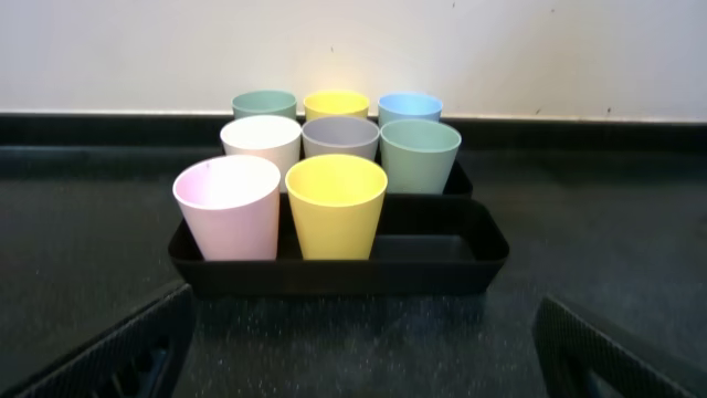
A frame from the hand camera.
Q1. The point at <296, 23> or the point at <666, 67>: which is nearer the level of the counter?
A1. The point at <666, 67>

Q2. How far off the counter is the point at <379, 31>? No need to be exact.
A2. ~15cm

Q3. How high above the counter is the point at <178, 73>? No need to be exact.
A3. ~10cm

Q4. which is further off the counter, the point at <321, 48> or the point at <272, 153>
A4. The point at <321, 48>

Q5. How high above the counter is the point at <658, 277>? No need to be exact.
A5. ~0cm

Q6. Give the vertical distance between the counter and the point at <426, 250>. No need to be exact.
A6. ~0cm

